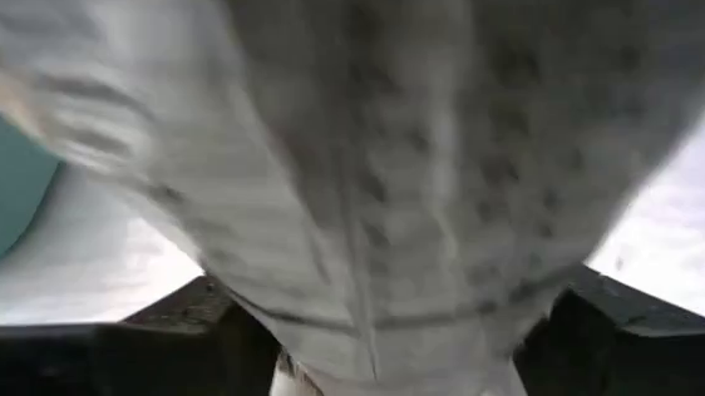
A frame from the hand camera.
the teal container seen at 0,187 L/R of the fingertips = left
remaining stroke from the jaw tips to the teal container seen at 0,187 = 2 centimeters
